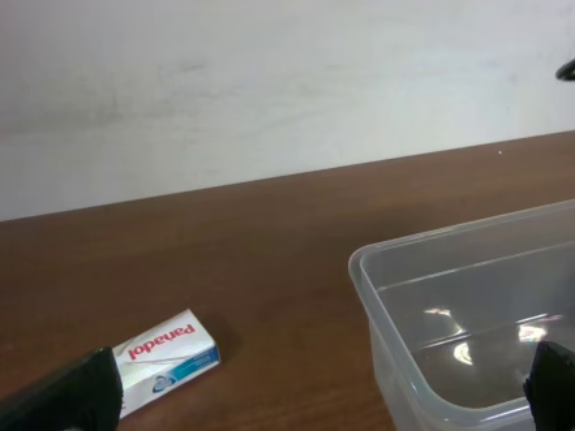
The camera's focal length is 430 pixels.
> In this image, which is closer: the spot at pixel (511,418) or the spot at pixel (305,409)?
the spot at pixel (511,418)
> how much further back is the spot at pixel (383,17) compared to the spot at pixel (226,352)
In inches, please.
~8.1 inches
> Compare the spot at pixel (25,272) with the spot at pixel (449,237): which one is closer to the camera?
the spot at pixel (449,237)
